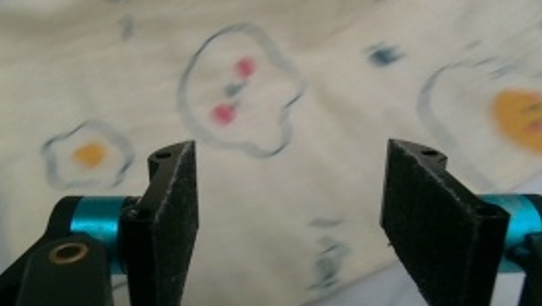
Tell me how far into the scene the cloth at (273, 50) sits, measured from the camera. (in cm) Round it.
20 cm.

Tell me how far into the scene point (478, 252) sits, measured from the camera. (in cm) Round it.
7 cm.

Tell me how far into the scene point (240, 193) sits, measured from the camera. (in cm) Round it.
15 cm.

